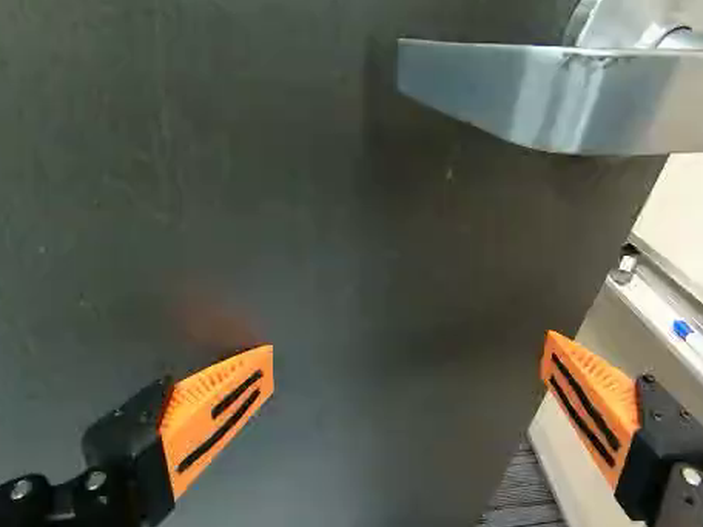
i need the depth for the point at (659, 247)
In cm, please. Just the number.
54.2
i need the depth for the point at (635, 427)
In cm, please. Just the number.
10.5
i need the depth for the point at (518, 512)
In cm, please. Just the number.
88.9
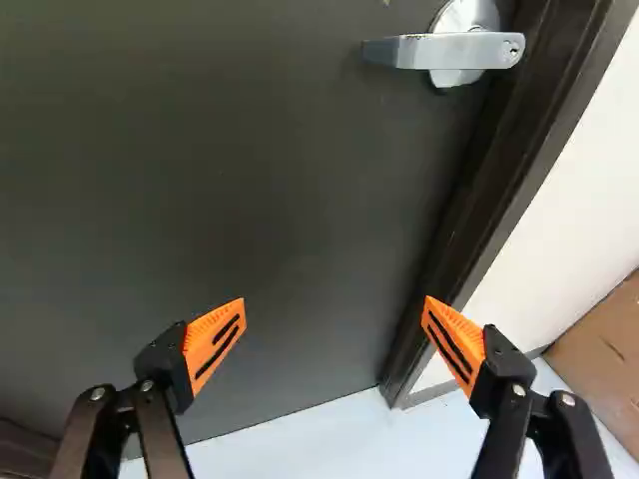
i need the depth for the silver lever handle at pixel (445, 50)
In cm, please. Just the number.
19.2
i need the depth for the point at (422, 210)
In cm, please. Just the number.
39.3
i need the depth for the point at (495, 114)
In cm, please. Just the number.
29.4
